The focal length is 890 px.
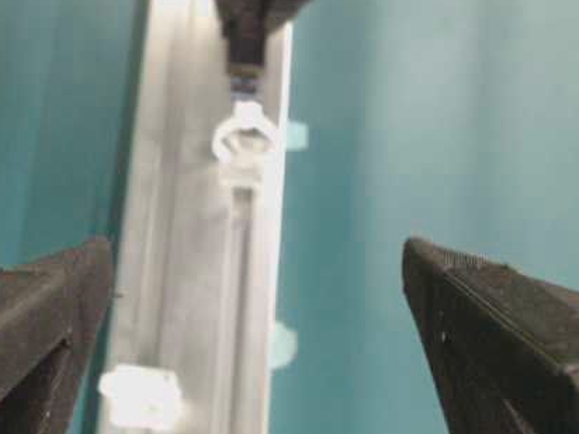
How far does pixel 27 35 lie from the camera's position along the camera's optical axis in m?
0.39

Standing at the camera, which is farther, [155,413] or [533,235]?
[533,235]

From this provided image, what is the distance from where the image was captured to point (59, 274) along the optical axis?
0.426 feet

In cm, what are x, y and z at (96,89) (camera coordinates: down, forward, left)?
(-5.5, 38.3, 8.3)

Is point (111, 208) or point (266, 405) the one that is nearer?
point (266, 405)

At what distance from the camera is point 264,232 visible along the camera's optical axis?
1.139 ft

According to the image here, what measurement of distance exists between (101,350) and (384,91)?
164 millimetres

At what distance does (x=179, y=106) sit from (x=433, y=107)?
0.11m

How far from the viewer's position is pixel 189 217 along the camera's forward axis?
13.58 inches

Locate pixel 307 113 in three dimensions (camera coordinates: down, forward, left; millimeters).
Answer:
(-45, 388, -8)

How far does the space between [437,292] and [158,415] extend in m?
0.20

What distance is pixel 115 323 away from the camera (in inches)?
12.89

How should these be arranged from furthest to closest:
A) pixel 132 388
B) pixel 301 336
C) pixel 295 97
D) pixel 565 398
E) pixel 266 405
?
pixel 295 97 > pixel 301 336 > pixel 266 405 > pixel 132 388 > pixel 565 398

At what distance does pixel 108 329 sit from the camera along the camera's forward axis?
13.56 inches

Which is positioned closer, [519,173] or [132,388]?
[132,388]

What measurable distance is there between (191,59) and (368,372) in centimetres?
14.6

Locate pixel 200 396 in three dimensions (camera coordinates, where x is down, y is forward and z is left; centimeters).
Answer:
(6.5, 32.2, 3.2)

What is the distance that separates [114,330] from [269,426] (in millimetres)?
70

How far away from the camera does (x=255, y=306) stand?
0.34m

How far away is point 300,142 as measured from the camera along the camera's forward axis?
38.3 cm

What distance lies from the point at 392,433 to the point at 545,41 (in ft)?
0.64

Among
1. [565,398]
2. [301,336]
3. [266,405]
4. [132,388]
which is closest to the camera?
[565,398]

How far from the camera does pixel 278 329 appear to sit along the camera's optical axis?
1.165 feet
